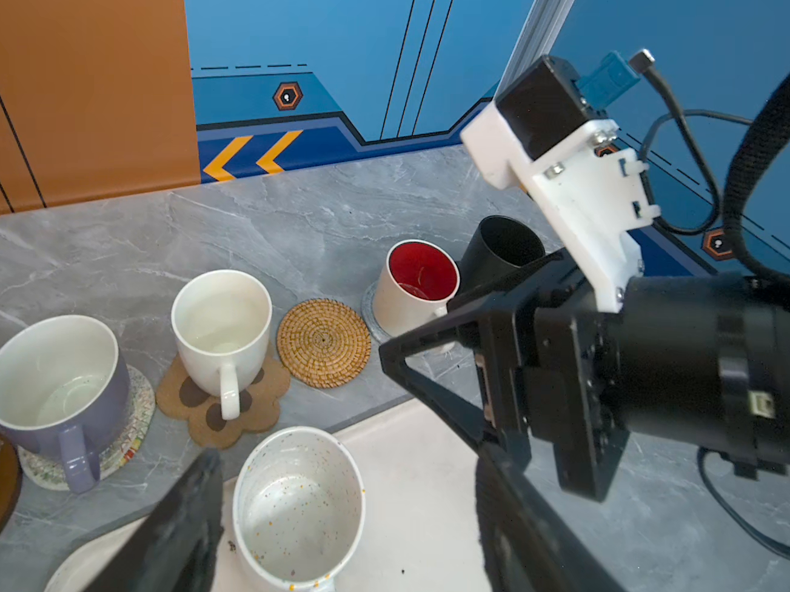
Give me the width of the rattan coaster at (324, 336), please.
roughly 102mm
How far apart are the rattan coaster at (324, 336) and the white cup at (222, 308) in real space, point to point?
roughly 125mm
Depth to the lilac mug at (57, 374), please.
roughly 362mm
